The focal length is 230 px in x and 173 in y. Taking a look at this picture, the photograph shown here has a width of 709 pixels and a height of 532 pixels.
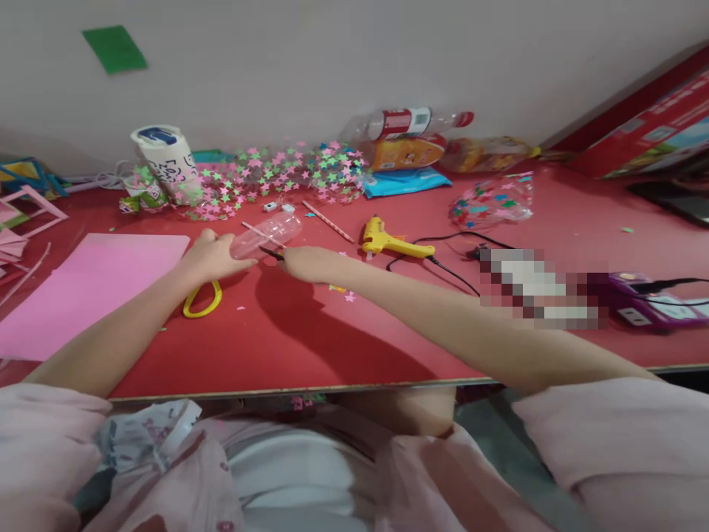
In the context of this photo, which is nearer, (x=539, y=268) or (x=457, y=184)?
(x=539, y=268)

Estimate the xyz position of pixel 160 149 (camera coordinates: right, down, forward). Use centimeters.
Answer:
(-30.8, -26.0, 30.0)

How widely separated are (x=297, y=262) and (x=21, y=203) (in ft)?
2.21

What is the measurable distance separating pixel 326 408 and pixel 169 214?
0.60m

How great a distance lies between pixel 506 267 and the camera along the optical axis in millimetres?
502

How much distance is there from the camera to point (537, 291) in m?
0.49

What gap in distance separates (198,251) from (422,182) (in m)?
0.53

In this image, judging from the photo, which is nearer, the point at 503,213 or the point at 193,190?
the point at 193,190

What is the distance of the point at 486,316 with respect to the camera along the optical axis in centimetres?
23.9

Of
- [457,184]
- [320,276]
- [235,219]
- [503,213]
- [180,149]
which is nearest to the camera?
[320,276]

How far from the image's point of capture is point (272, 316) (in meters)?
0.33

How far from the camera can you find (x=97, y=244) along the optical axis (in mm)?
310

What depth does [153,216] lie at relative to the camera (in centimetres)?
38.7

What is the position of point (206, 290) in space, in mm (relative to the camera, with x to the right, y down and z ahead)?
(-224, 52, 315)

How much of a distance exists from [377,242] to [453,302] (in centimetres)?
22.7

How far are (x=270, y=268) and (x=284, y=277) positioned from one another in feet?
0.11

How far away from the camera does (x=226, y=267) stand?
11.25 inches

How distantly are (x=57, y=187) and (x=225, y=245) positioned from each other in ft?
1.72

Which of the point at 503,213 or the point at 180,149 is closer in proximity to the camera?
the point at 180,149

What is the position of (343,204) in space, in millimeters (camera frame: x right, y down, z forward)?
(-26, -176, 533)

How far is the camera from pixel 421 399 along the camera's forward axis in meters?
0.39

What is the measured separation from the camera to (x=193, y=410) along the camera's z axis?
0.691 ft

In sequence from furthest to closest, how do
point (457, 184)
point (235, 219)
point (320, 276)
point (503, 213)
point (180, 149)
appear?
point (457, 184), point (503, 213), point (235, 219), point (180, 149), point (320, 276)
